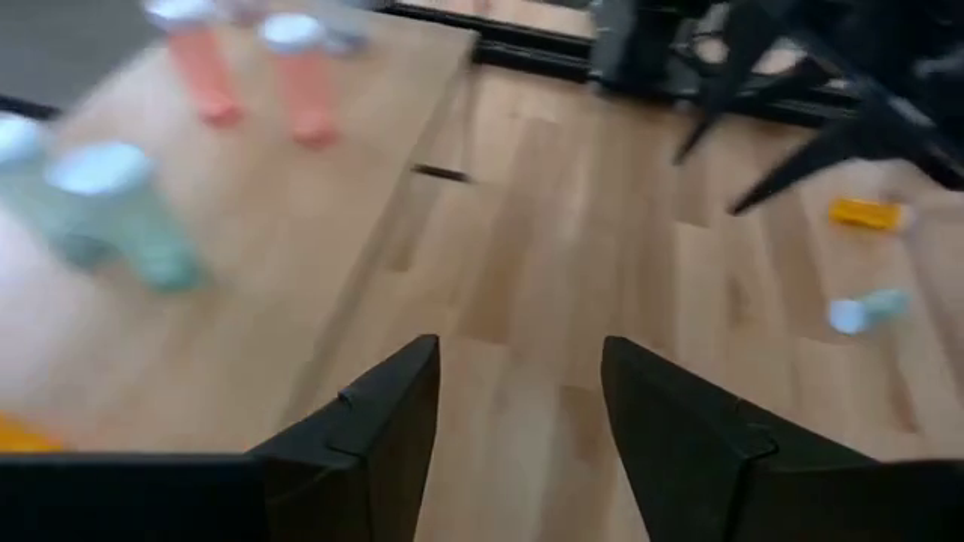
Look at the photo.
Prompt: Should a stitched panorama frame go on the right or left edge to reveal more space on the side of the gripper opposite the pink medicine bottle located at x=183, y=21?
Options: right | left
Response: right

Prompt: If the pink medicine bottle located at x=183, y=21 were slid straight up to the top edge of the photo, would it still be in the left half?
Options: no | yes
Response: yes

